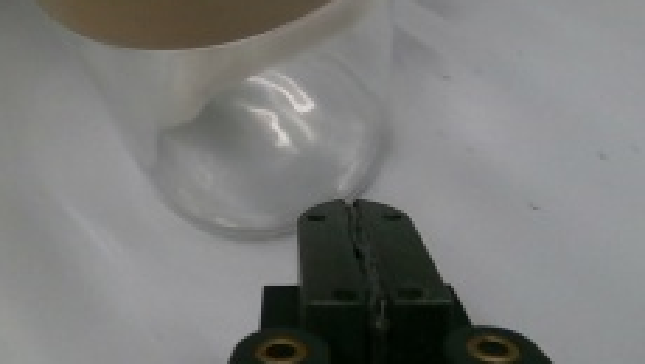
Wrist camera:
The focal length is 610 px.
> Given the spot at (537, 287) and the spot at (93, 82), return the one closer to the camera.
The spot at (537, 287).
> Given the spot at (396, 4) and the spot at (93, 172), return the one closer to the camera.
The spot at (93, 172).
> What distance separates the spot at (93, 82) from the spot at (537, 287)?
Roughly 6.1 inches.
